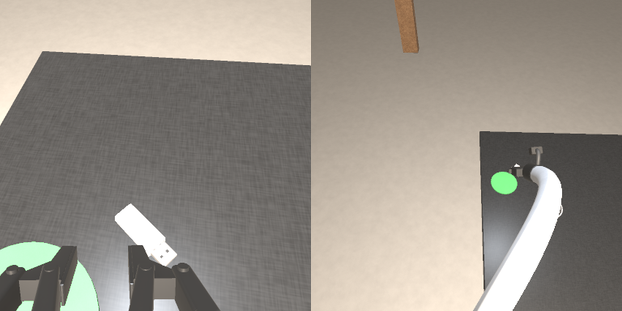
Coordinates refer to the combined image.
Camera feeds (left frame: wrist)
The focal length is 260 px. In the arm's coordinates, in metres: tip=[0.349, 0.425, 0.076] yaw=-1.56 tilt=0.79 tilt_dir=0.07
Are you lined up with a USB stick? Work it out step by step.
USB stick: at (145, 235)
Going straight down, the gripper lands at: (111, 273)
Offset right in the image: about 0.022 m
Offset up in the image: about 0.021 m
Image right, in the arm's axes = (cos(yaw), sin(yaw)) = (cos(-1.56), sin(-1.56)) = (0.011, -1.000)
Image up, in the arm's axes = (-sin(yaw), cos(yaw)) = (1.000, 0.011)
Move = offset right * image right + offset up * image up = 0.022 * (0.011, -1.000) + 0.021 * (1.000, 0.011) = (0.021, -0.022) m
New position = tip + move = (0.349, 0.425) + (0.021, -0.022) = (0.370, 0.403) m
Distance to move = sqrt(0.021^2 + (-0.022)^2) = 0.030 m
Lined up (within 0.02 m)? 0.030 >= 0.02, so no
